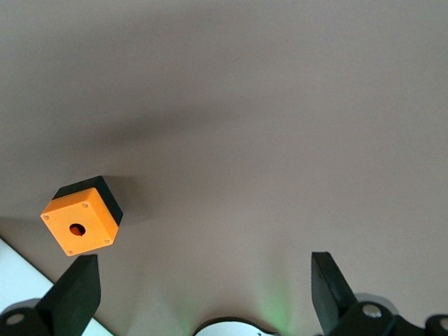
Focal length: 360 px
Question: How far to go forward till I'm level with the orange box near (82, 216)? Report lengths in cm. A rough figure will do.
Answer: 31 centimeters.

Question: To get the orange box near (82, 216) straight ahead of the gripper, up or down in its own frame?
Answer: Down.

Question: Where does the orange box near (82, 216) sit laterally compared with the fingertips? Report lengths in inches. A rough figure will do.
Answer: 7 inches left.

